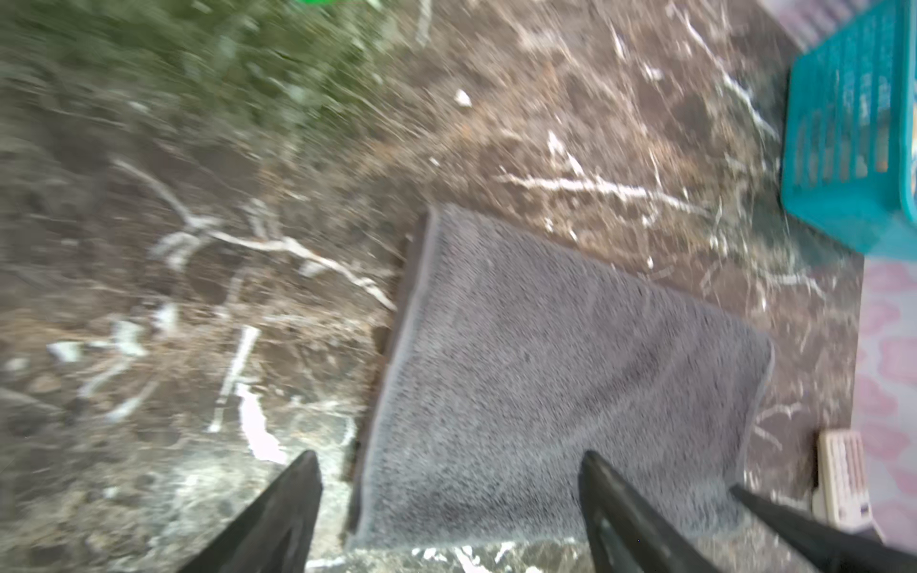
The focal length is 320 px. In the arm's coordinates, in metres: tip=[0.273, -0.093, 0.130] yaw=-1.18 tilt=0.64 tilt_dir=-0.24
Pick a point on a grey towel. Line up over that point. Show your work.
Grey towel: pixel (549, 359)
Going straight down, the gripper lands at: (364, 376)
Offset right in the image ≈ 0.138 m
Offset up in the image ≈ 0.002 m
Image right, in the arm's axes = (cos(yaw), sin(yaw)) = (cos(-1.18), sin(-1.18)) = (0.381, -0.925)
Image up, in the arm's axes = (-sin(yaw), cos(yaw)) = (0.925, 0.381)
Move = offset right × image right + offset up × image up = 0.138 × (0.381, -0.925) + 0.002 × (0.925, 0.381) = (0.054, -0.127) m
New position = tip + move = (0.273, -0.093) + (0.054, -0.127) = (0.327, -0.220) m
Distance to move = √(0.054² + (-0.127)²) = 0.138 m
Lined up before the move (within 0.02 m)? 0.138 ≥ 0.02, so no
